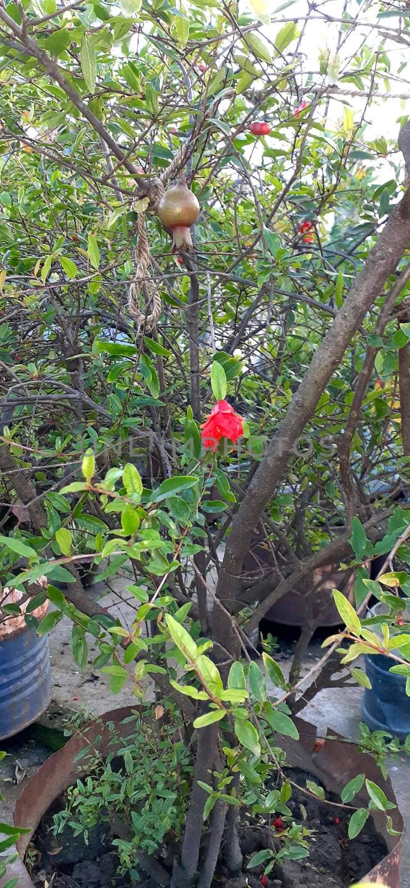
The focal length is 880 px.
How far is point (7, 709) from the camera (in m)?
1.548
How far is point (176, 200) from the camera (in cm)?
86.1
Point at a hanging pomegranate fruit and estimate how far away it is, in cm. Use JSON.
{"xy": [179, 213], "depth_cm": 86.0}
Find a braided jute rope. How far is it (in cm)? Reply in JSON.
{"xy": [143, 253], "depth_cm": 85.2}
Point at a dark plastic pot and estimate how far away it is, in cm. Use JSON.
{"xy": [301, 589], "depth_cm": 189.5}
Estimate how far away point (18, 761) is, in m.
1.547
